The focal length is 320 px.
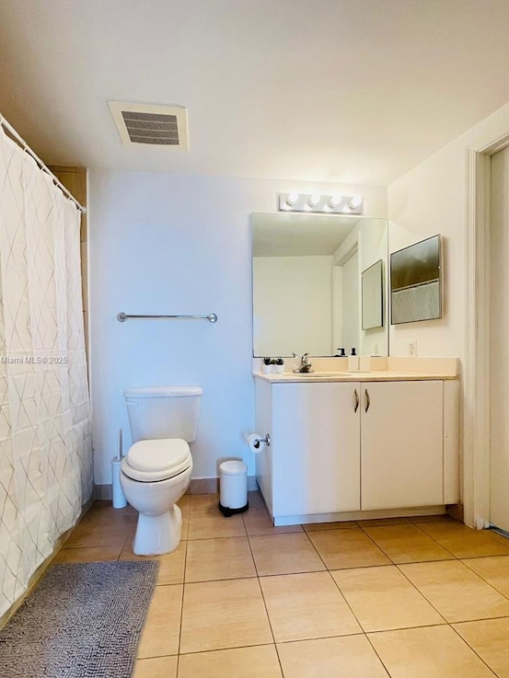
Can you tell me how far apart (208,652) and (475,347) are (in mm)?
1810

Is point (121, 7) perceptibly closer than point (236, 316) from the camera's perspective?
Yes

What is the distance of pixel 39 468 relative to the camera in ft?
4.30

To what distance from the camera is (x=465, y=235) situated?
1.83 metres

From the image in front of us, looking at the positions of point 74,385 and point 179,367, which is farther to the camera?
point 179,367

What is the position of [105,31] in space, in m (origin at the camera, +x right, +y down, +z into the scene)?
(-0.54, -1.10, 1.22)

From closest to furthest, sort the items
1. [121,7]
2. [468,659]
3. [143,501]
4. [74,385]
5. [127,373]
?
[468,659] → [121,7] → [143,501] → [74,385] → [127,373]

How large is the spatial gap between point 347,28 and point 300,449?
176cm

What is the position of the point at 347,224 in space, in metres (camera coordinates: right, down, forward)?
(0.66, -0.81, 2.43)

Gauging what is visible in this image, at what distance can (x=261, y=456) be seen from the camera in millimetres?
2035

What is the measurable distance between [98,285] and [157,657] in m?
1.93

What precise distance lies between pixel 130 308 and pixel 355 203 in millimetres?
1750

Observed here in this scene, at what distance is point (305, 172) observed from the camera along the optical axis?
2227mm

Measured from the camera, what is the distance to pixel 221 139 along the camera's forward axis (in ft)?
6.05

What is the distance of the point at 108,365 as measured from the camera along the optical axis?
6.86ft

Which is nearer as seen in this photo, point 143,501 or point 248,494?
point 143,501

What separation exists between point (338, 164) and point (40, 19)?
1604mm

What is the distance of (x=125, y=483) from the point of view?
1413mm

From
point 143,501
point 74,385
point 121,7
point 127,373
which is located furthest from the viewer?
point 127,373

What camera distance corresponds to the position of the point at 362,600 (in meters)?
1.19

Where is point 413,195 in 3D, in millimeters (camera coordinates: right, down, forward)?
(1036, -928, 2235)

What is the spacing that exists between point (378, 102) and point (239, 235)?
103 cm

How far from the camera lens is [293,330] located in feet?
7.57
